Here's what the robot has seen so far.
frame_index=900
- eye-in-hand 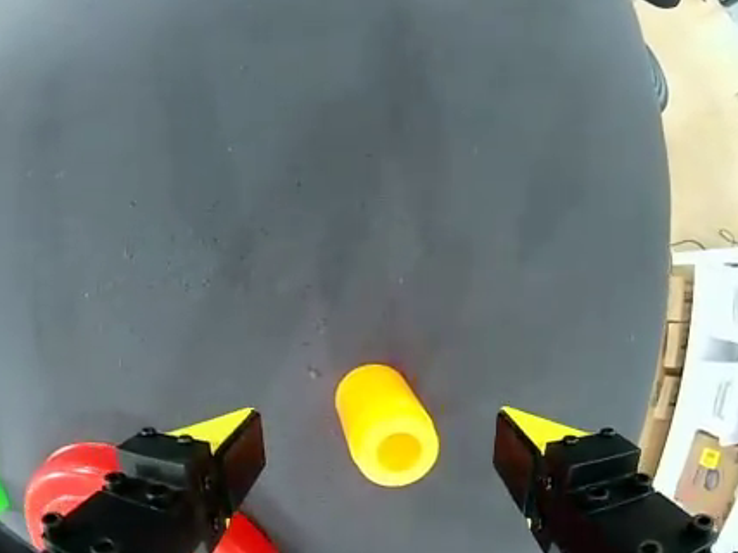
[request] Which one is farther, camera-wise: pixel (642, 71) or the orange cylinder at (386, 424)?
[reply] pixel (642, 71)
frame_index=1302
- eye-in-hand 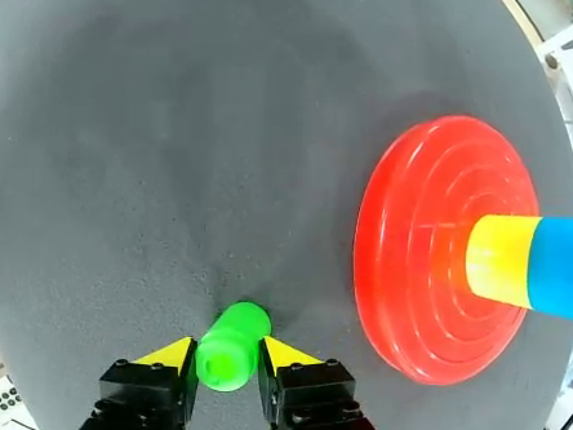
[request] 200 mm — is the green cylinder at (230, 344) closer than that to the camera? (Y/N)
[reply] Y
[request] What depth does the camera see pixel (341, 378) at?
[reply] 72 mm
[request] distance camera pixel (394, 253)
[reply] 118 mm
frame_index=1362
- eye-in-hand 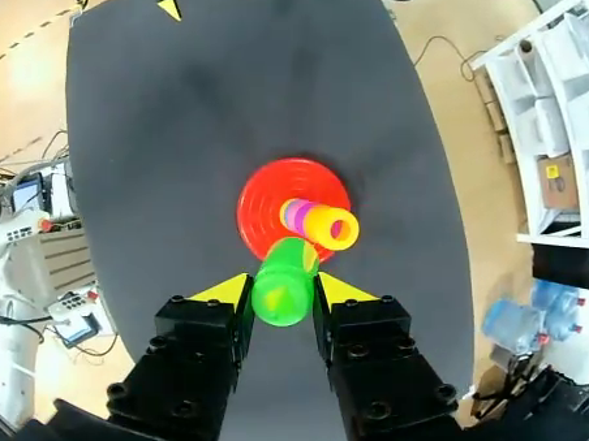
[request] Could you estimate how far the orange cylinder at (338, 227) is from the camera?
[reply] 193 mm
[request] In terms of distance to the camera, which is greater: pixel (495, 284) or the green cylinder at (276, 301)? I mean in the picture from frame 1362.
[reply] pixel (495, 284)
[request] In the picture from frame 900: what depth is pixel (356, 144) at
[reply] 152 mm
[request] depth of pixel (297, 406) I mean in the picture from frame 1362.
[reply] 447 mm
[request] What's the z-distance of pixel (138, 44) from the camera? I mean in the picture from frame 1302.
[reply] 132 mm
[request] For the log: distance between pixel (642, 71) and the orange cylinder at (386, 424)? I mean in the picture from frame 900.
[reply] 277 mm
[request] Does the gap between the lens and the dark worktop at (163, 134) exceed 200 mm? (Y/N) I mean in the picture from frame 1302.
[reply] N
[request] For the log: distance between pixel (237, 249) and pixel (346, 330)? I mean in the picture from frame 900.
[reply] 57 mm
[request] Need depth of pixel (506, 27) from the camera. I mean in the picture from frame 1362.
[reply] 1197 mm
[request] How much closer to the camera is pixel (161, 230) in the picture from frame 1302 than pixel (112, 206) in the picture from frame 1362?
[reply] 269 mm
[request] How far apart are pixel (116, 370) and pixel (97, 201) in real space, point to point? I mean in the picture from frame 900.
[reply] 80 mm
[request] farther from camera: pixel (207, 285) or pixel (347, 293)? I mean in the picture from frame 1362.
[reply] pixel (207, 285)
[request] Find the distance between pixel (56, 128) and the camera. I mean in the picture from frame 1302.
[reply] 123 mm
